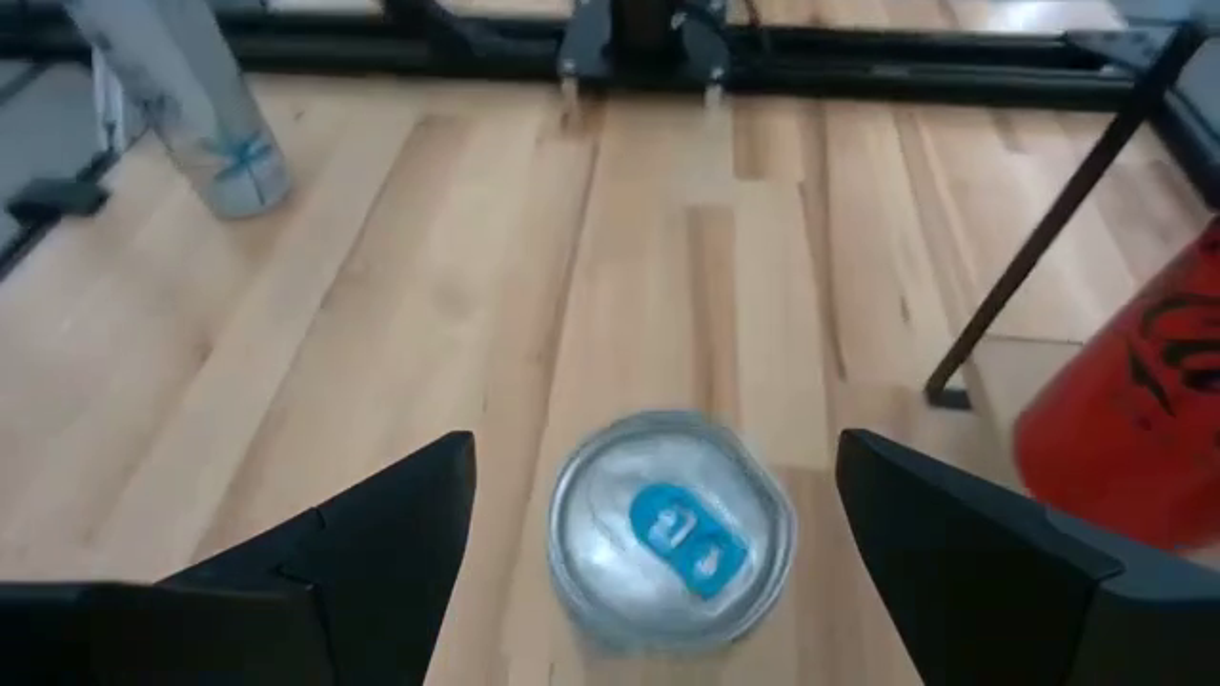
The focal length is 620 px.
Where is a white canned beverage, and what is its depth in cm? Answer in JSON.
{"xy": [159, 39], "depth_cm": 30.4}
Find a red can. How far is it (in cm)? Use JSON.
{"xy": [1116, 439], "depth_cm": 18.2}
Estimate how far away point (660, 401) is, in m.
0.30
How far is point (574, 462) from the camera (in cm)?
13.8
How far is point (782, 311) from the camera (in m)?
0.34
